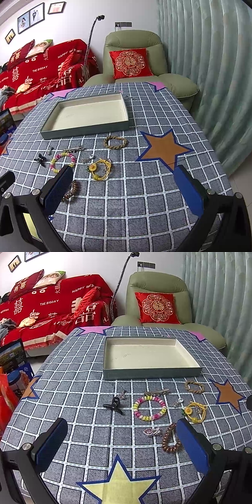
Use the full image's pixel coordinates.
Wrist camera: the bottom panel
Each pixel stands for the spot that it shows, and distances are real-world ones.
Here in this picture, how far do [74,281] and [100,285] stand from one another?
366mm

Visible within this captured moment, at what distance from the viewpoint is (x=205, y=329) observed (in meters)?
0.973

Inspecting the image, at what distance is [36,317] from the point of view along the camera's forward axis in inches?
53.90

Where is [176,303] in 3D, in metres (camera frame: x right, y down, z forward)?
(0.561, -0.813, 1.181)

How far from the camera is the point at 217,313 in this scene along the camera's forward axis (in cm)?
92.6

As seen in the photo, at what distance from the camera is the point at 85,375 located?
0.351 meters

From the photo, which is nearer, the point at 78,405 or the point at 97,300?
the point at 78,405

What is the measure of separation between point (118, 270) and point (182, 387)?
186.3cm

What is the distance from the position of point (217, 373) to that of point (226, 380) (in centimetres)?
4.5

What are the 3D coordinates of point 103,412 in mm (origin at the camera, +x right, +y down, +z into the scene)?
(-48, 72, 264)

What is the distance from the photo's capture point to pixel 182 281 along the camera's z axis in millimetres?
1156

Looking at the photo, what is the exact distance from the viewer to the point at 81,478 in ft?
0.508

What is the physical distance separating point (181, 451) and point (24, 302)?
92.08 inches

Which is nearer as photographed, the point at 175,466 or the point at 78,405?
the point at 175,466

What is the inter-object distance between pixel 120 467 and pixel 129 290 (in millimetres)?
1536

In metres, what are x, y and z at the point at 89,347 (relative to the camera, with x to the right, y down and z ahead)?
(-0.142, -0.121, 0.485)

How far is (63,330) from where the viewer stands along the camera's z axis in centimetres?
104.4

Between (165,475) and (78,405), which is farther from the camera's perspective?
(78,405)

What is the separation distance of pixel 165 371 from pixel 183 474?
25.1 cm

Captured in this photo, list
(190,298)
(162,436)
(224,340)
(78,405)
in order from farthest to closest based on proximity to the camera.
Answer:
(190,298), (224,340), (78,405), (162,436)

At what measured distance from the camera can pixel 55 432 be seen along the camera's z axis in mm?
80

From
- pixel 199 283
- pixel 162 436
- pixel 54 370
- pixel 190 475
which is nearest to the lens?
pixel 190 475

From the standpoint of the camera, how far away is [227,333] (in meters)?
0.839
